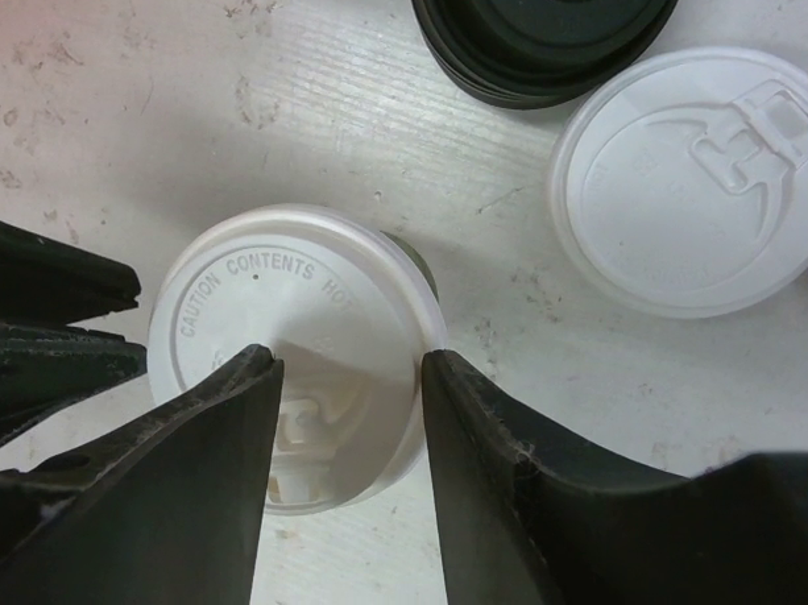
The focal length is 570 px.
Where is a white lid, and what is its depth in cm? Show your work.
Position in the image: (699, 179)
Opposite edges: (643, 63), (761, 300)
Size in the image = √((761 - 643)² + (300 - 63)²) = 265 px
Real size ≈ 8.6 cm
Depth = focal length × real size / size in the image = 570 × 8.6 / 265 = 18.5 cm
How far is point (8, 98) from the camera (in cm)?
29.8
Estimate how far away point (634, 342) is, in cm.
24.3
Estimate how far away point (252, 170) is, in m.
0.27
